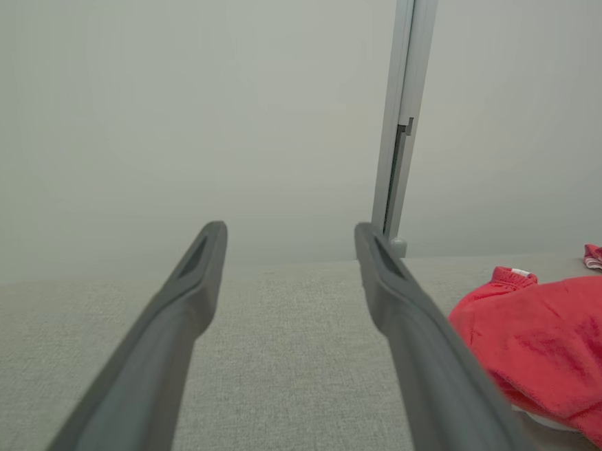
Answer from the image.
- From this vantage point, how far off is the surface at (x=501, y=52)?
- ~58.7 centimetres
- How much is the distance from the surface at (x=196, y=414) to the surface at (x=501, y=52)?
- ~71.7 centimetres
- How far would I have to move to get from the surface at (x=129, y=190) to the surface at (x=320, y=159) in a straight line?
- ~37.5 centimetres
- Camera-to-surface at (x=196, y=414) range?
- ~24.0 centimetres
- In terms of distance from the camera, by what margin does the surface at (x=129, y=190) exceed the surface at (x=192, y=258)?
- ~55.9 centimetres
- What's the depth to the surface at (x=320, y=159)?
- ~65.1 centimetres
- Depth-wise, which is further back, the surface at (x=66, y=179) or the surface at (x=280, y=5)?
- the surface at (x=66, y=179)
